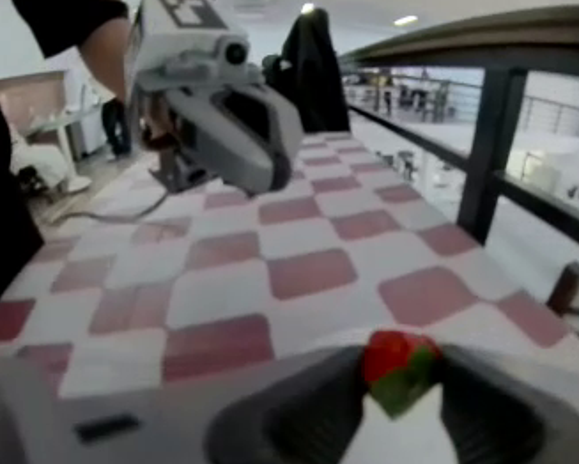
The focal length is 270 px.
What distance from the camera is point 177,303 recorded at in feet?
0.861

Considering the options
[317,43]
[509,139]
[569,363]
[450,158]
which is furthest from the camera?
[317,43]

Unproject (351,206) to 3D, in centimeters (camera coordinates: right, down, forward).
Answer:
(8.7, -3.7, 38.0)

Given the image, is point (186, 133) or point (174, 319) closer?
point (186, 133)

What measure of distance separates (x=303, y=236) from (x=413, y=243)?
13.1 centimetres

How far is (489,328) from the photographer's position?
16.5 centimetres

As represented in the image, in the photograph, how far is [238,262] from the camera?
0.991 feet

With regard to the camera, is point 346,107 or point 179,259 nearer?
point 179,259

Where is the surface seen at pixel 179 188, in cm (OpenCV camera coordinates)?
(-9.8, -3.7, 24.7)

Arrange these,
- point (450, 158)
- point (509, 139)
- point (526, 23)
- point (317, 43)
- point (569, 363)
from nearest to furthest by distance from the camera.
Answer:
point (569, 363)
point (526, 23)
point (509, 139)
point (450, 158)
point (317, 43)

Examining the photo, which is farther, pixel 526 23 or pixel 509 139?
pixel 509 139

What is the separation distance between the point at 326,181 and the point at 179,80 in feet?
1.054

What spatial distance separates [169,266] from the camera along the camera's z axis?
316mm

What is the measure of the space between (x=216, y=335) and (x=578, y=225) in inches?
14.56

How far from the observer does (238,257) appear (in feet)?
1.022

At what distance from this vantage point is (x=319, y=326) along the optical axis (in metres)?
0.213

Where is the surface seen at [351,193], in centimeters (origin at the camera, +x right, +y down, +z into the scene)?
(9.6, -6.1, 41.6)

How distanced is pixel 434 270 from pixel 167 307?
261 mm

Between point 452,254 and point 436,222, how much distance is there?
0.070 metres

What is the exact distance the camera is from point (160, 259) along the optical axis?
331 millimetres

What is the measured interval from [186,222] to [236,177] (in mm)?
262

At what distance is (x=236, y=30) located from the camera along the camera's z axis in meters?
0.203

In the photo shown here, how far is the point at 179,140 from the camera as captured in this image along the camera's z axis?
184 millimetres
